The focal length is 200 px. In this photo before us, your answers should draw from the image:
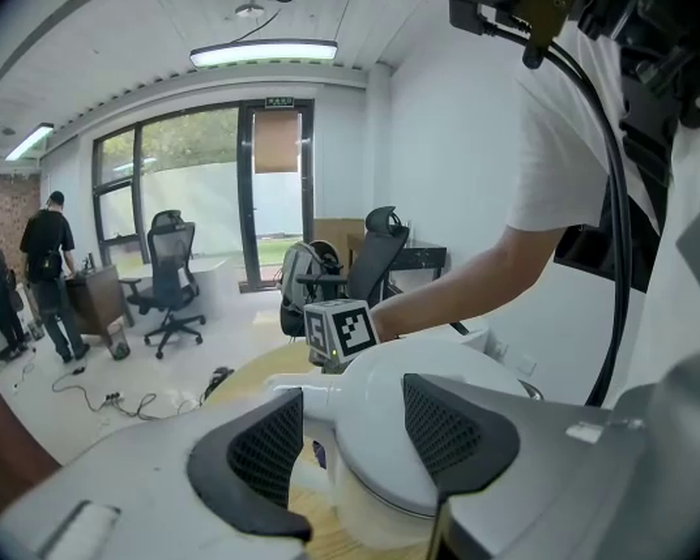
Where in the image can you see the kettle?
[384,495]

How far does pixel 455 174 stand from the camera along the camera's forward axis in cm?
111.3

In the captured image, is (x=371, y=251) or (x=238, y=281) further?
(x=238, y=281)

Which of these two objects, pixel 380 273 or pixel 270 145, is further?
pixel 270 145

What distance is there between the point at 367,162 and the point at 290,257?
164.5 cm

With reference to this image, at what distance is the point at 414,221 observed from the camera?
163.7 centimetres

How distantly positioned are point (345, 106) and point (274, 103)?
2.717 feet

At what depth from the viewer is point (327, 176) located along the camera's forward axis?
2.164 m

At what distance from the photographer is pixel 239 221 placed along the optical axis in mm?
2258

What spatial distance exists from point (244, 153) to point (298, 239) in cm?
130.2

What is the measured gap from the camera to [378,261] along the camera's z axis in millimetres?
1088

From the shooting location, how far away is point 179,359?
1226 mm

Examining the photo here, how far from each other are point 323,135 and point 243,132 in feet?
3.295

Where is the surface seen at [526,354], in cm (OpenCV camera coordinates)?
(86.5, 36.4, 73.9)

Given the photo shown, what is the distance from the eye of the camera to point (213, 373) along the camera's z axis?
104.7 centimetres

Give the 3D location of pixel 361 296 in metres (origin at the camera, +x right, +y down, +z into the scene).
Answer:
(0.063, 0.097, 1.117)

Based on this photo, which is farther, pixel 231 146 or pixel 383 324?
pixel 231 146

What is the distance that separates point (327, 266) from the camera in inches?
39.44
